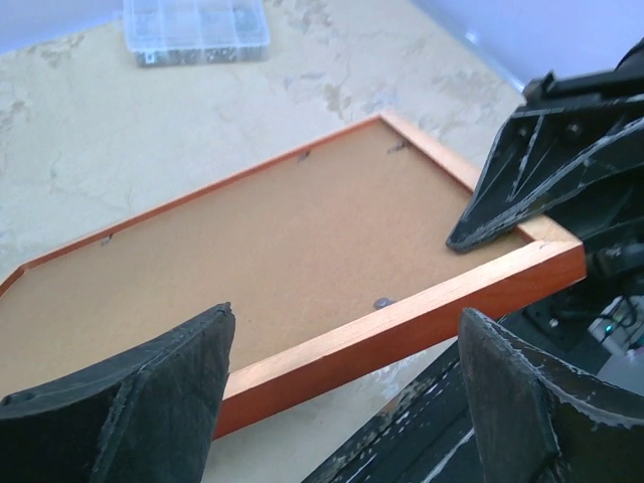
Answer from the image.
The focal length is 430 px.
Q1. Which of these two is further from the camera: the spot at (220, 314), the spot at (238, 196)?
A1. spot at (238, 196)

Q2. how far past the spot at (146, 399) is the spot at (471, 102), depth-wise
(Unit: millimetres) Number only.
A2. 602

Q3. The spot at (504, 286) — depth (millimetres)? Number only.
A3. 172

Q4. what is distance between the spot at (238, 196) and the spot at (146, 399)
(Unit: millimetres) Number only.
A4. 328

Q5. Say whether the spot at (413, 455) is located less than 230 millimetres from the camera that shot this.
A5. no

